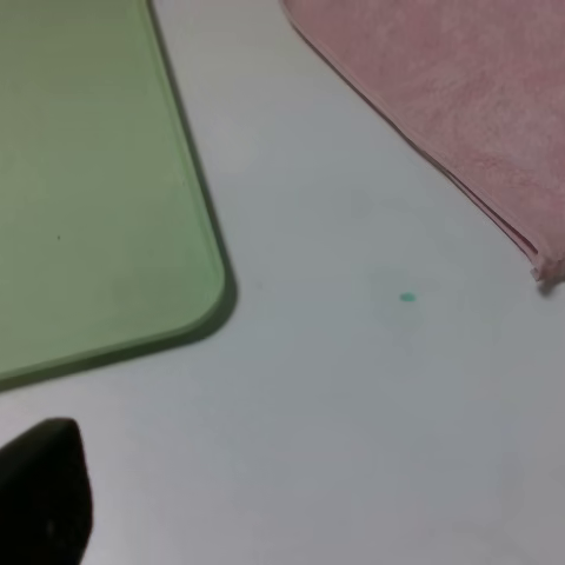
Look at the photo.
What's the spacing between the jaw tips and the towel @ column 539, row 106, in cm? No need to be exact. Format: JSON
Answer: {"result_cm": 42}
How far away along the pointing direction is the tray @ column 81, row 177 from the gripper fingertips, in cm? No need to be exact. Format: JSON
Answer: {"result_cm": 33}
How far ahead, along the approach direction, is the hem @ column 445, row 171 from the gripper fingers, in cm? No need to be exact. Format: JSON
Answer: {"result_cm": 36}
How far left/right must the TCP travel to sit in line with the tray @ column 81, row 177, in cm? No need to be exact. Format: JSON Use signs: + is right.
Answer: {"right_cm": -17}
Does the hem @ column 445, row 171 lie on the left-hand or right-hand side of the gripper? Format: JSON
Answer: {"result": "right"}
